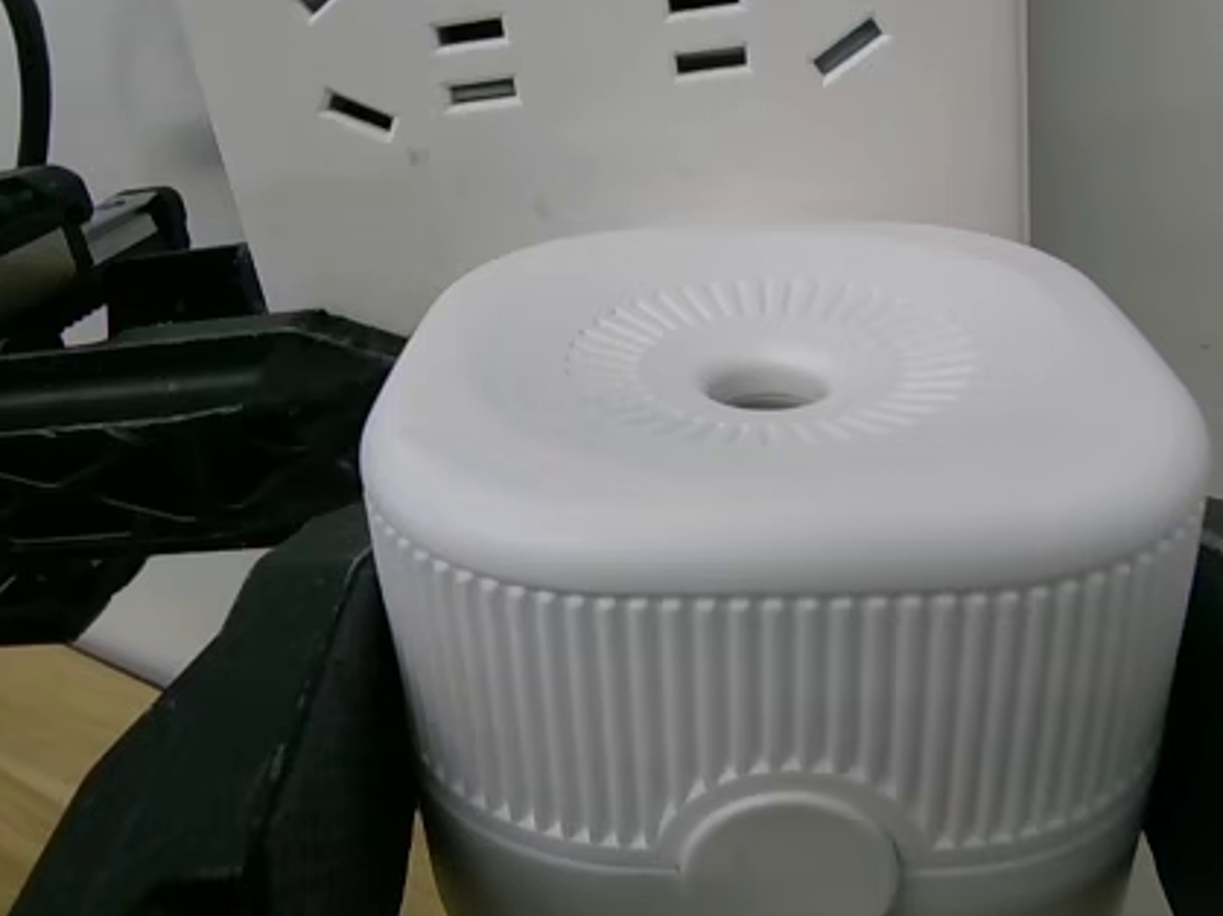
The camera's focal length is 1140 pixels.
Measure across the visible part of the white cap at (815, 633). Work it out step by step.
True span ~ 4.9 cm
Endpoints: (395, 633), (1177, 633)
Apparent span = 1177 - 395 = 782 px
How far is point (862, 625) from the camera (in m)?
0.063
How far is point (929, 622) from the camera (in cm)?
6.3
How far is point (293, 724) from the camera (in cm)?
6.5
